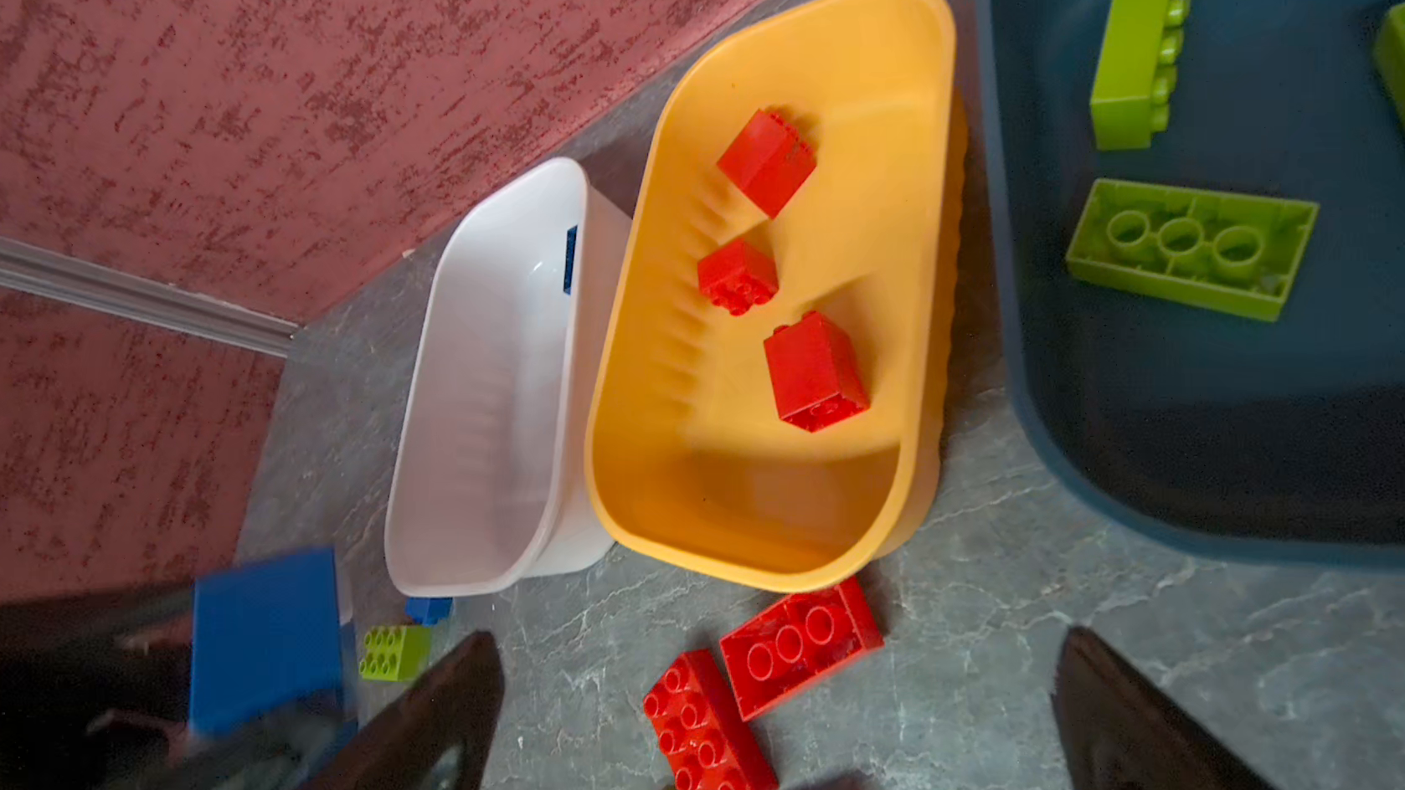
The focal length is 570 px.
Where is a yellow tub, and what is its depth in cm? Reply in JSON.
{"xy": [770, 505], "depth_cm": 27.6}
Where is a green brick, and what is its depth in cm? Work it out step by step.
Position in the image: (1194, 247)
Edge pixels: (1177, 301), (1201, 190)
Size in pixels = sqrt((1201 - 1177)^2 + (301 - 190)^2) = 114 px
Actual size ≈ 3.7 cm
Distance from the camera = focal length * actual size / size in pixels = 570 * 3.7 / 114 = 18.5 cm
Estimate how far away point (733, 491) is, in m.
0.290
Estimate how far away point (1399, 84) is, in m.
0.180
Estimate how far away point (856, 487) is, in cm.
25.5
